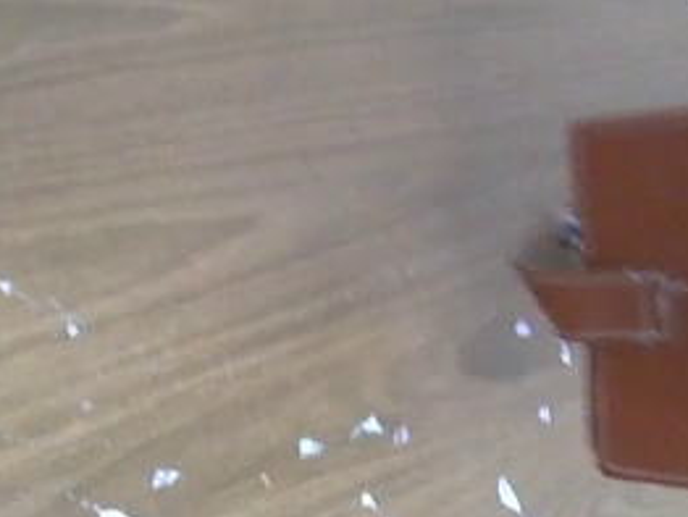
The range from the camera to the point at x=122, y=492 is 10.8 inches.
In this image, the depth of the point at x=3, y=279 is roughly 10.7 inches.
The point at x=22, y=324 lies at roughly 10.7 inches from the camera.
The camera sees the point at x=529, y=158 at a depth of 16.0 inches.
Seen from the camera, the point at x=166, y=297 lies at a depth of 11.8 inches.
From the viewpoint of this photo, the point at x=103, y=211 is 11.6 inches away.
